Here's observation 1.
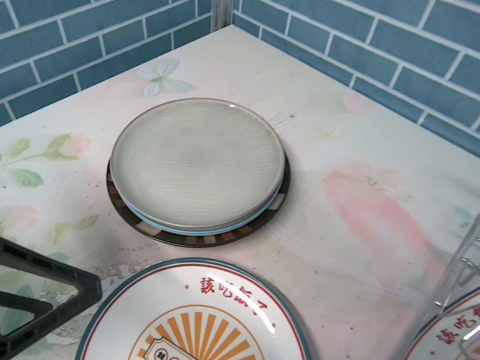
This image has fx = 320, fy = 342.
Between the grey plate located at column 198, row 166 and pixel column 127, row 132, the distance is 0.102 meters.
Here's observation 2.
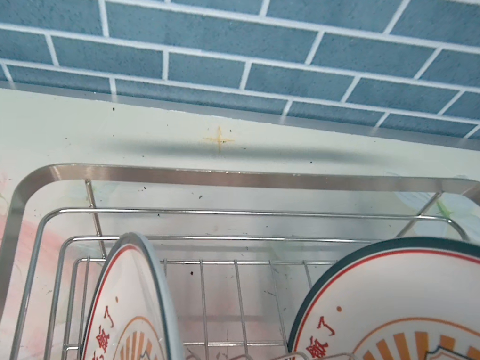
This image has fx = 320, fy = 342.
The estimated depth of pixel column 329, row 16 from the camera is 0.353 meters.
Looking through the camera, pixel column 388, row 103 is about 0.438 meters away.
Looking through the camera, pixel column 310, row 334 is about 0.223 meters away.
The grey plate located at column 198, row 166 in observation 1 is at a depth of 0.391 meters.
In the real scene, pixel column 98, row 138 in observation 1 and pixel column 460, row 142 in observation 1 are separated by 0.530 meters, point to point.
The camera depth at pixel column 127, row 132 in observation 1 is 0.400 meters.
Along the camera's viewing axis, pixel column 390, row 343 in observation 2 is 0.186 meters out.
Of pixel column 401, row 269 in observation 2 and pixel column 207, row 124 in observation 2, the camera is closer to pixel column 401, row 269 in observation 2.
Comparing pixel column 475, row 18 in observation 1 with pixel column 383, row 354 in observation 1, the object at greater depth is pixel column 475, row 18 in observation 1.
